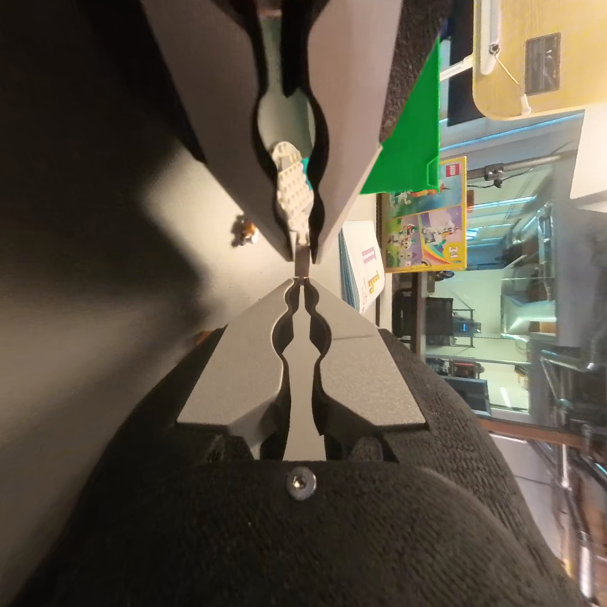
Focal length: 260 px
[request] Work out how far the point at (134, 170) is from the camera's viewpoint.
A: 206 mm
B: 99 mm
[reply] B
[request] depth of the toy-brick box at (429, 221)
A: 722 mm
B: 469 mm
[reply] B
[request] Checking: how far is the point at (361, 17) from my camera right now?
A: 66 mm
B: 33 mm
[reply] A
[request] Which is closer to the camera if you compare the point at (69, 194) and the grey table at (181, 248)?
A: the point at (69, 194)
B: the grey table at (181, 248)
[reply] A
